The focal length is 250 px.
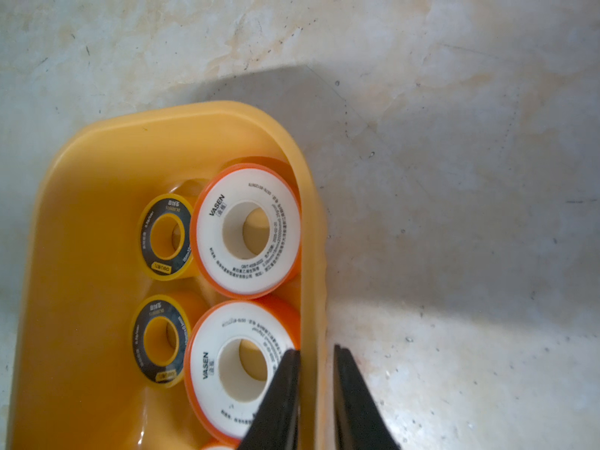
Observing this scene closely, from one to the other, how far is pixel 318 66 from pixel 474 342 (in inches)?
6.97

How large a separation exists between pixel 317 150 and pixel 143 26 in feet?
0.64

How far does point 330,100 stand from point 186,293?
14.9 centimetres

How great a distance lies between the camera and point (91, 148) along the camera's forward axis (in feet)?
0.45

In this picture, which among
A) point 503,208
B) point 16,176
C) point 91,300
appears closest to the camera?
point 503,208

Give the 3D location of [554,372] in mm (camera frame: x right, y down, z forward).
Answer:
(122, 66, 119)

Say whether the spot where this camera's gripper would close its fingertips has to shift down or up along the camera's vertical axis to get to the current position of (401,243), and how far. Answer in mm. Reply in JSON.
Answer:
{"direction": "up", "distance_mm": 39}

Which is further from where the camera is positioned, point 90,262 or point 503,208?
point 90,262

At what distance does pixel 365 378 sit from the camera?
0.14 meters

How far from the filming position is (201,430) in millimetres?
158

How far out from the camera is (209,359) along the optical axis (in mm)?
135

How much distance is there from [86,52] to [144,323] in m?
0.25

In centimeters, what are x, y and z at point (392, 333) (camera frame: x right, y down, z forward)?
(5.2, 5.7, 14.2)

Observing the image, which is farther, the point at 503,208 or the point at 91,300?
the point at 91,300

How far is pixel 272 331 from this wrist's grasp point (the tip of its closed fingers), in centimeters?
3.3

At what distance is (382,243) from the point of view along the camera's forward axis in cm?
14.6

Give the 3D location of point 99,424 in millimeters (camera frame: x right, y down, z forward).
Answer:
(-118, 109, 154)

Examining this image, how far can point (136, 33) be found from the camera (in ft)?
0.72

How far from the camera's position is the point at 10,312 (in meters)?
0.25

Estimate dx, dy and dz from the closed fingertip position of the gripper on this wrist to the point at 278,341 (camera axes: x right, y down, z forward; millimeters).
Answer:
(-13, 4, 28)

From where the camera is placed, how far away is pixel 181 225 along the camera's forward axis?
0.515ft

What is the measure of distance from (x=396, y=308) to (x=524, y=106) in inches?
4.78

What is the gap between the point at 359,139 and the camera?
6.08 inches

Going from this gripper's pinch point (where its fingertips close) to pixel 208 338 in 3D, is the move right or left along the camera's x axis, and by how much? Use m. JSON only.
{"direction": "left", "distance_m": 0.051}

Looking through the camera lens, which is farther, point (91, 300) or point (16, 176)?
point (16, 176)

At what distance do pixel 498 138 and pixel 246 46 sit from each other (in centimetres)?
17.4

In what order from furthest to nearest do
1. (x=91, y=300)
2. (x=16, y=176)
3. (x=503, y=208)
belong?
(x=16, y=176), (x=91, y=300), (x=503, y=208)
